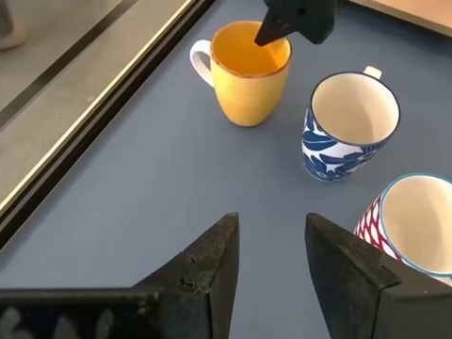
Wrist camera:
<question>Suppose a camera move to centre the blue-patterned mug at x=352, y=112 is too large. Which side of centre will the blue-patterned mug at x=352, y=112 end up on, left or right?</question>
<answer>Left.</answer>
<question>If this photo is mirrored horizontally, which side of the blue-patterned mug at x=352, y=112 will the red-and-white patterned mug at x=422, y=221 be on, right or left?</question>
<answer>Left.</answer>
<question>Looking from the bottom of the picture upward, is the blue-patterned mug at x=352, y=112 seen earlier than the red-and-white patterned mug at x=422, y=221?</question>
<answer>No.</answer>
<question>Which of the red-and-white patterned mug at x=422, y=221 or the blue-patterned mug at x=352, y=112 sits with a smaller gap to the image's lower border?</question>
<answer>The red-and-white patterned mug.</answer>
